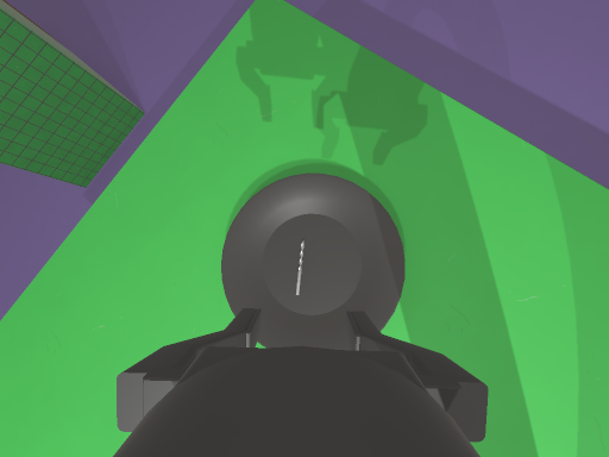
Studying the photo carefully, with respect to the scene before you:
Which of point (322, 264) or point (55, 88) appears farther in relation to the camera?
point (55, 88)

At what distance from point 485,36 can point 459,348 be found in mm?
1528

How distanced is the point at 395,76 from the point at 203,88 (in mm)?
265

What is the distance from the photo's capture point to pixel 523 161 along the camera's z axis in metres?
0.314

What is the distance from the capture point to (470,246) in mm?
312

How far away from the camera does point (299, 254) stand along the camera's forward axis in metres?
0.342

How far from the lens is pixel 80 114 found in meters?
1.295

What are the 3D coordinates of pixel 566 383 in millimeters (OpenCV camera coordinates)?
(262, 155, 280)

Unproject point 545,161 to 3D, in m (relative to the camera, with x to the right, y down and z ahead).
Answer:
(0.267, -0.075, 0.310)

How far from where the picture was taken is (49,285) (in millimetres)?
408

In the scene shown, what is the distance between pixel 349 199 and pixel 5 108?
4.872 feet

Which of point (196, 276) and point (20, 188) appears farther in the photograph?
point (20, 188)

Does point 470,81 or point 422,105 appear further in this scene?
point 470,81

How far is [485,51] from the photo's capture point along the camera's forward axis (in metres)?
1.251

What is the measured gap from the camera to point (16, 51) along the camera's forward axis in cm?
100.5

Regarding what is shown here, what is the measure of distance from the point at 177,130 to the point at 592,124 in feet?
5.130

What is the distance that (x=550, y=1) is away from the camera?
1229 millimetres
